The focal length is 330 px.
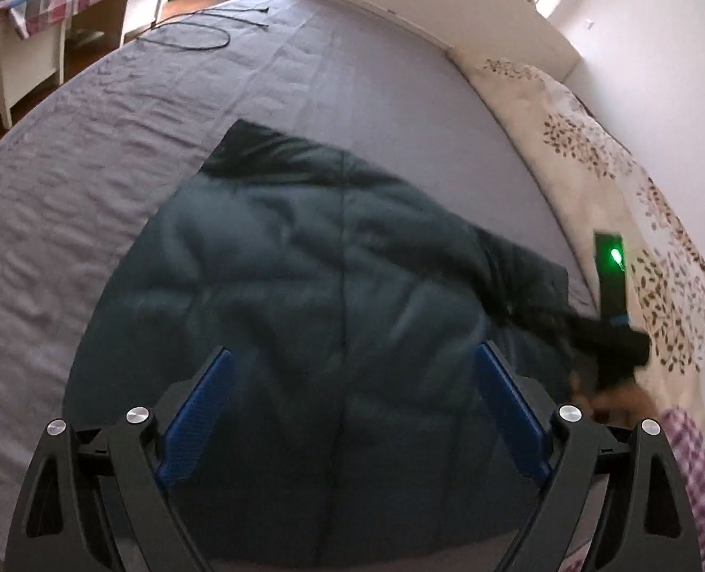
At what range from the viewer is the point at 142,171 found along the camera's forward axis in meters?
0.245

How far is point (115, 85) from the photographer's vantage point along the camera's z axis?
0.280m

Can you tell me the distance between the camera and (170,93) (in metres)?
0.313

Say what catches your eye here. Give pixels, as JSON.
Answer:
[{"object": "black cable", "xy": [197, 33]}, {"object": "dark teal puffy jacket", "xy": [316, 295]}, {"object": "grey bed sheet", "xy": [64, 199]}, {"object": "cream floral quilt", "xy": [641, 220]}]

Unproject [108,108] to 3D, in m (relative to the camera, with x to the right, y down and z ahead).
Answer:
(-0.290, -0.201, 0.258)

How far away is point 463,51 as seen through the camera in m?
1.186

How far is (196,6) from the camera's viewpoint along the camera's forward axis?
1471 millimetres

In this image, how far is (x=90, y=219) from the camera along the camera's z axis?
200mm

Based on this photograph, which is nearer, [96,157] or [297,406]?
[297,406]

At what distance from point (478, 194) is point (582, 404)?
1.304 feet

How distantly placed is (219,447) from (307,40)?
78.7 cm

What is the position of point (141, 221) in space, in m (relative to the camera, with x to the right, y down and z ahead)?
(-0.174, -0.050, 0.223)

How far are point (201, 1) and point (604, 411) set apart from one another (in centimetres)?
296.8

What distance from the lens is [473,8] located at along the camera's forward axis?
3.514ft

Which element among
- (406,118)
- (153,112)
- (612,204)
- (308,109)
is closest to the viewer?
(153,112)

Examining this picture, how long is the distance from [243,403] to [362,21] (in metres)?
1.355

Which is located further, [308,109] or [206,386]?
[308,109]

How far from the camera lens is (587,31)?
1097mm
